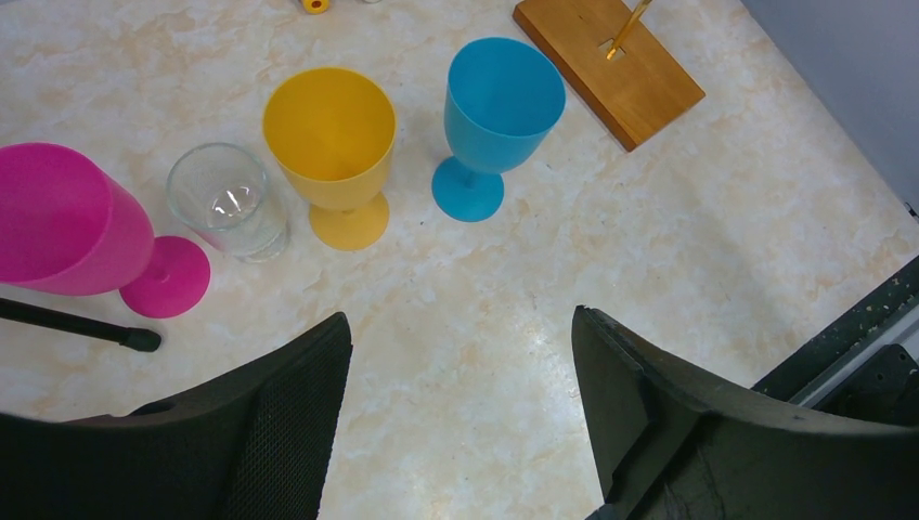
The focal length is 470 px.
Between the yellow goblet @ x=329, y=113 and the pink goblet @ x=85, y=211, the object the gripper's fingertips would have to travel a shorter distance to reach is the yellow goblet.
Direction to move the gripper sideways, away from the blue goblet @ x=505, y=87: left.
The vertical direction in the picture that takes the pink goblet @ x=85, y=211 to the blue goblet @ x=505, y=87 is up.
